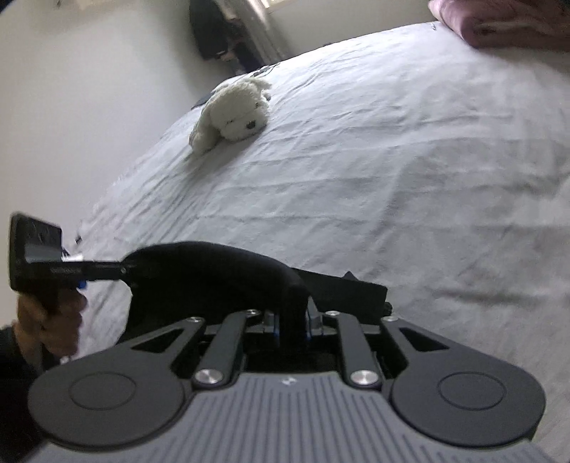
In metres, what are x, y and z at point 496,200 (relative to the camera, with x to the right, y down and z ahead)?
(0.174, -0.030, 0.165)

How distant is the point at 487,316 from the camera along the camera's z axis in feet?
0.40

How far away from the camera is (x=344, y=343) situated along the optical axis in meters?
0.07

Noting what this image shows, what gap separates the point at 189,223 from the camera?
38.5 centimetres

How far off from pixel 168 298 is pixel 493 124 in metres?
0.40

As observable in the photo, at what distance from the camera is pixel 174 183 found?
1.837ft

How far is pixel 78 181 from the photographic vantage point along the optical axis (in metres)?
1.39

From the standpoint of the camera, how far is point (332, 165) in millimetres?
310

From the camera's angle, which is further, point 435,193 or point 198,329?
point 435,193

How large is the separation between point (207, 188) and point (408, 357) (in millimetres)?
430

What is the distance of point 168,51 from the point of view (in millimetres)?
1748

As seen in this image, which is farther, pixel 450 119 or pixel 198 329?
pixel 450 119

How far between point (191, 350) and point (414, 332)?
0.07 m

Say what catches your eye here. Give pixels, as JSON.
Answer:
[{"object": "garment", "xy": [213, 274]}]

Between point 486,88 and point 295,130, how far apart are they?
34.0 cm

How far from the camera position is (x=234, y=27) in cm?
185.9

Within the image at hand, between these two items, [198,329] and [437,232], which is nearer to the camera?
[198,329]

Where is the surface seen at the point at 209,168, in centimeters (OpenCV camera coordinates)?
(-15.6, -13.9, 50.8)
